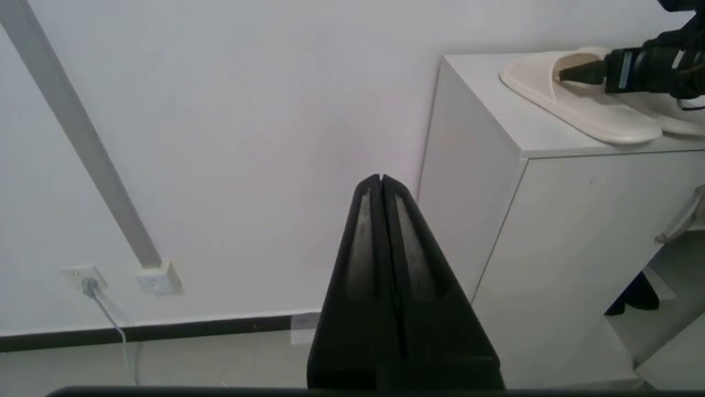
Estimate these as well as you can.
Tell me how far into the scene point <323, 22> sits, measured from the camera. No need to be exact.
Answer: Around 432 mm.
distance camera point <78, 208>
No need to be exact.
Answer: Around 552 mm.
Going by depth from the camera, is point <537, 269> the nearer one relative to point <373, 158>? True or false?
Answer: True.
